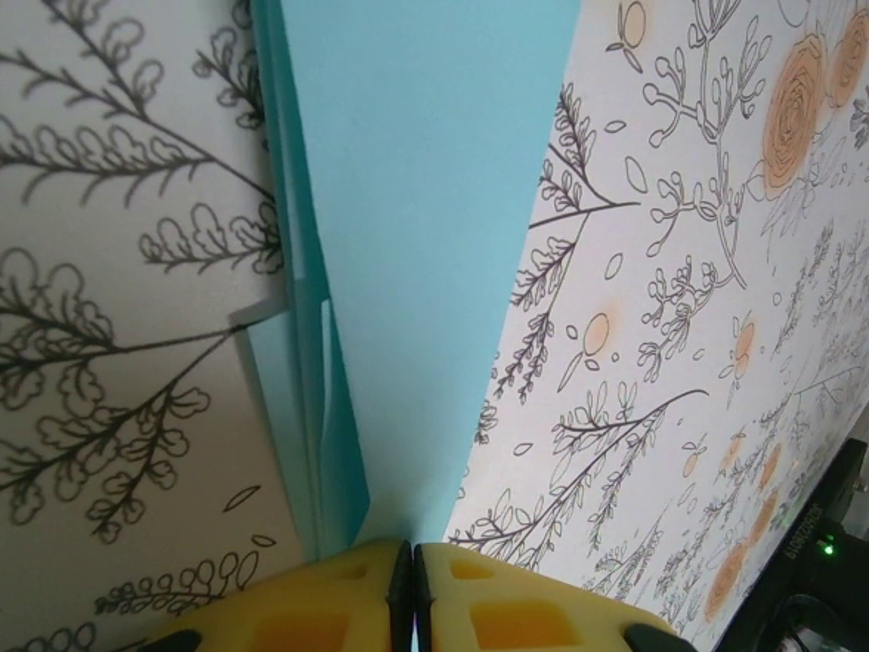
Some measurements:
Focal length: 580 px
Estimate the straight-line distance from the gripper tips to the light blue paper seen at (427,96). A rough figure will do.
7 cm
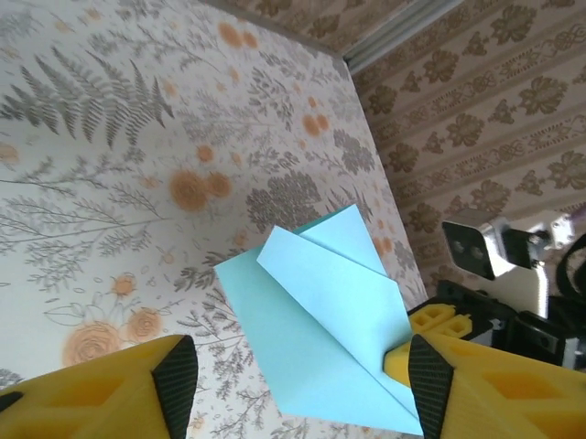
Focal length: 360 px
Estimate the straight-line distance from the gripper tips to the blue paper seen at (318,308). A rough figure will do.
11 cm
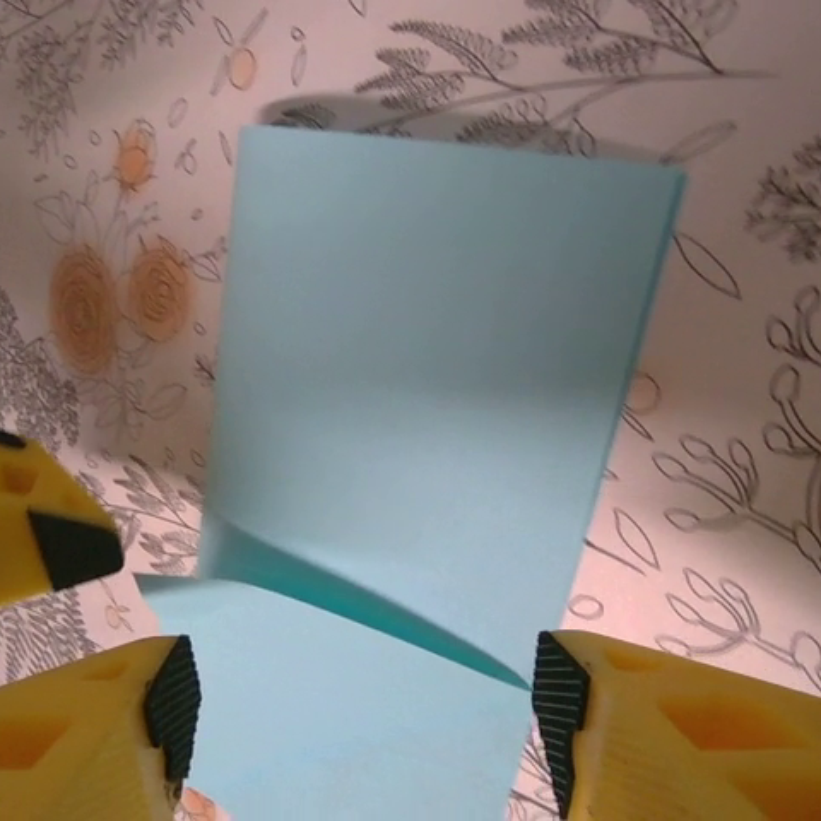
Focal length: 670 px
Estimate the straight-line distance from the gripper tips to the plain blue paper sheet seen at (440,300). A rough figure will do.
7 cm
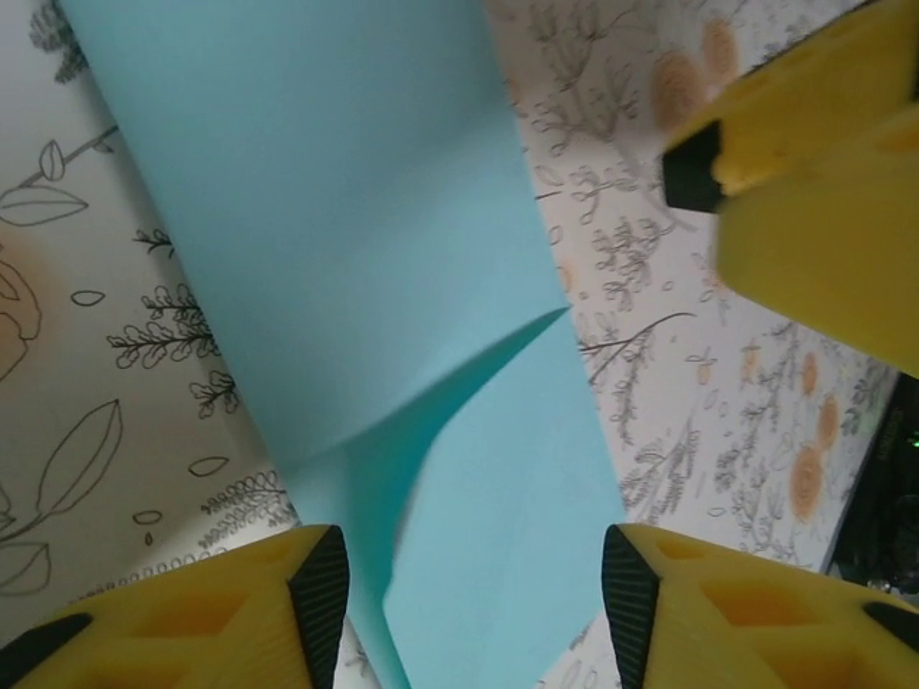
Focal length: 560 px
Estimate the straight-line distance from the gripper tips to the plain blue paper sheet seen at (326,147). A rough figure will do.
9 cm
